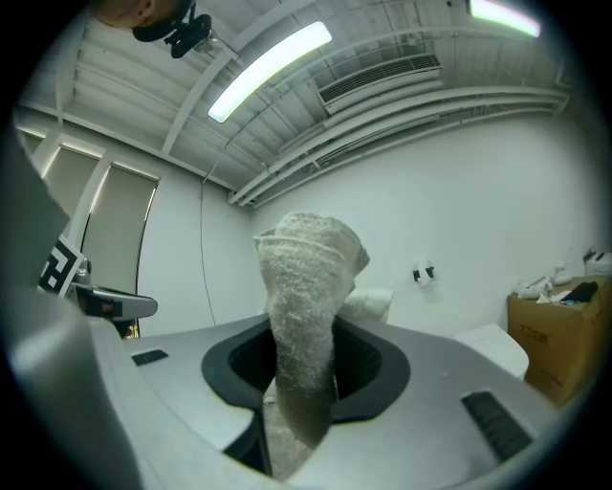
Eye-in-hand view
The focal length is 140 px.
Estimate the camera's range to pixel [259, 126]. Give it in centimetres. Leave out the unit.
149.1
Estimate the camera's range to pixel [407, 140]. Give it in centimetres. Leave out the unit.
126.6
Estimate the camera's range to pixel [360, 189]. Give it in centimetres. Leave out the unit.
161.2
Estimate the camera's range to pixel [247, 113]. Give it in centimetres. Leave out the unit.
128.6
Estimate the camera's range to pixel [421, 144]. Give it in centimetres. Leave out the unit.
123.5
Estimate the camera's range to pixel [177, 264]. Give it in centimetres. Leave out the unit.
146.8
